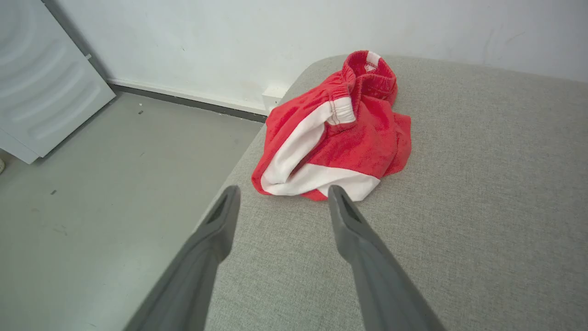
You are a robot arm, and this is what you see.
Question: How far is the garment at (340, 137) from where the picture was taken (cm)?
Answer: 21.5 cm

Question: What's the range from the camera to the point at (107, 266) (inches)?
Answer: 25.0 in

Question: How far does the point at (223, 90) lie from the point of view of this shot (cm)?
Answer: 88.0 cm

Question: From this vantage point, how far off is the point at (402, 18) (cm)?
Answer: 45.1 cm

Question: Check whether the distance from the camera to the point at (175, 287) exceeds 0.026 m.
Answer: Yes

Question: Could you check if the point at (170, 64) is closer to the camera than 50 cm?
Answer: No

